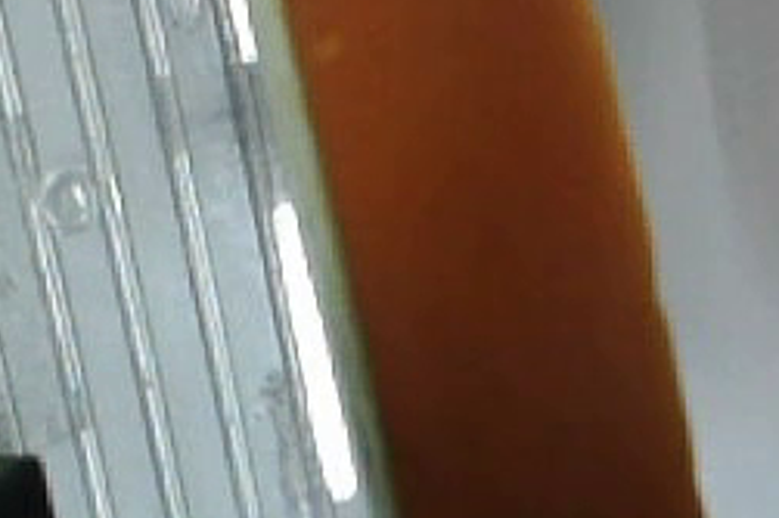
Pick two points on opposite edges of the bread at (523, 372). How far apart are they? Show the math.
Actual span: about 1.8 cm
Edge pixels: (374, 412), (665, 336)
Span in the image = sqrt((665 - 374)^2 + (412 - 336)^2) = 301 px
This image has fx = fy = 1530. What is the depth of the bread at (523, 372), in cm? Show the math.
Distance from the camera = focal length * actual span / span in the image = 1530 * 1.8 / 301 = 9.1 cm
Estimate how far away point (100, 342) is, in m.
0.229
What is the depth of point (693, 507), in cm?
9.2
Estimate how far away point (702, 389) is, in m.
0.231
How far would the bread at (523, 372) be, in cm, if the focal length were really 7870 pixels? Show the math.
Distance from the camera = focal length * actual span / span in the image = 7870 * 1.8 / 301 = 47.1 cm
